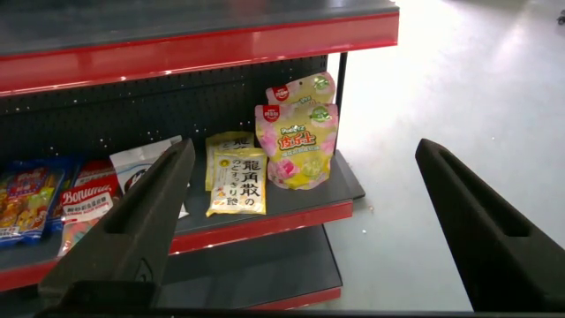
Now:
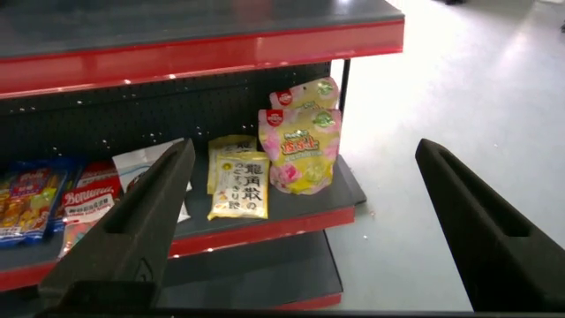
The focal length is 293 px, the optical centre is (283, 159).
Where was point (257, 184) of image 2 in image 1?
[255, 180]
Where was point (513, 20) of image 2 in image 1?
[510, 13]
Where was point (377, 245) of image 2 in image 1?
[376, 239]
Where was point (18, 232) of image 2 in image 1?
[16, 232]
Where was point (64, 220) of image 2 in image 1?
[62, 219]
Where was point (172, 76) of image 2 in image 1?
[168, 72]
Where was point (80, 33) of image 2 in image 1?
[73, 30]
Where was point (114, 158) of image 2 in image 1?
[111, 157]
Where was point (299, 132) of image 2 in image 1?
[296, 127]
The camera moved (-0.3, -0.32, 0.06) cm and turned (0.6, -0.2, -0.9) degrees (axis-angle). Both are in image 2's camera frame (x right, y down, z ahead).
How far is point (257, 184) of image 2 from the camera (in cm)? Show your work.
Match in image 1: (255, 180)
Lens distortion: small
Corrected for the turn = (255, 180) rotated by (-0.6, 0.2, 0.9) degrees = (256, 183)
Shift in x = 256 - 257 = -1 px, too small to triangulate
Depth ≈ 69.7 cm
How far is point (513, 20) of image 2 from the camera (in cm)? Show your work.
Match in image 1: (510, 13)
Lens distortion: small
Corrected for the turn = (510, 13) rotated by (-0.6, 0.2, 0.9) degrees = (513, 20)
Shift in x = 513 - 513 = 0 px, too small to triangulate
Depth ≈ 253.0 cm
